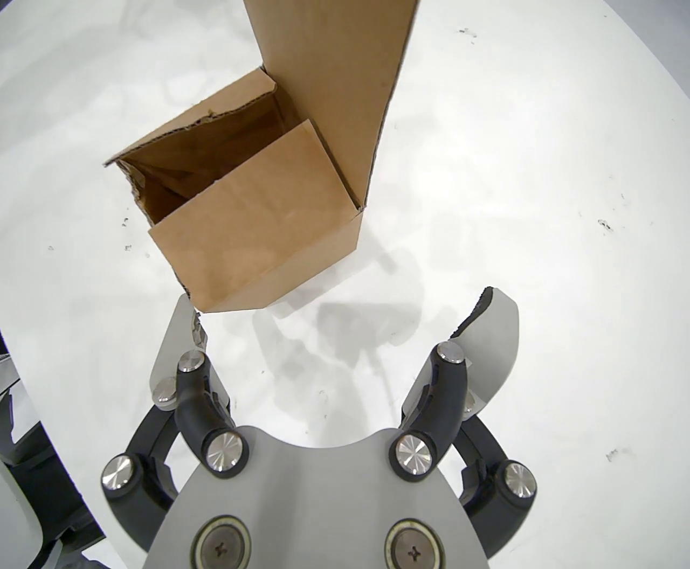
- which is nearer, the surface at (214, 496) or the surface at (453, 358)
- The surface at (214, 496)
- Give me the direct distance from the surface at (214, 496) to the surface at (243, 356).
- 0.137 m
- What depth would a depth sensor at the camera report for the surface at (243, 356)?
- 0.184 m
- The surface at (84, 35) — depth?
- 0.214 m
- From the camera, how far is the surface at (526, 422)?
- 0.164 m
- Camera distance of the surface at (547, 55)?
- 0.176 m
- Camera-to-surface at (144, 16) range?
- 0.209 m
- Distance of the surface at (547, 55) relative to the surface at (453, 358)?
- 0.256 m
